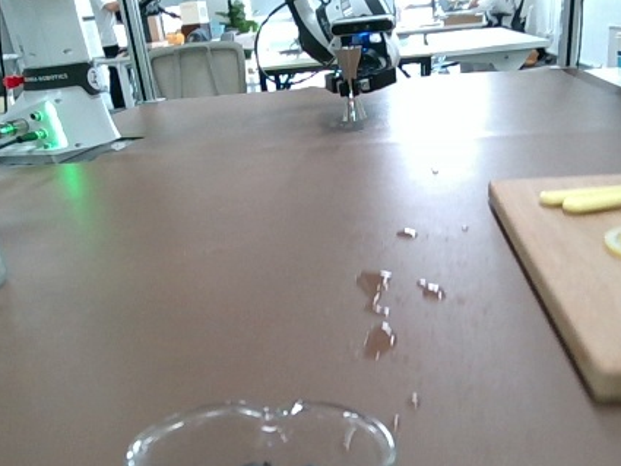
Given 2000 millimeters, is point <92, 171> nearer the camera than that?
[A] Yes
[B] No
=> [A]
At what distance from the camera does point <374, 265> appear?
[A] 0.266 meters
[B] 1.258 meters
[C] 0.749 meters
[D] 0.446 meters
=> [D]
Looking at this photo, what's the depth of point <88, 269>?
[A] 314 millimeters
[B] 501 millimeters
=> [B]
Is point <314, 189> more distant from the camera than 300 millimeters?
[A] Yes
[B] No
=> [A]
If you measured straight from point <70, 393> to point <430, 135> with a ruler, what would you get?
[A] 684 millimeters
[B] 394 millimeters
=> [A]
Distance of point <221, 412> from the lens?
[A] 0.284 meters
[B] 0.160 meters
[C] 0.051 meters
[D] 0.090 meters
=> [B]
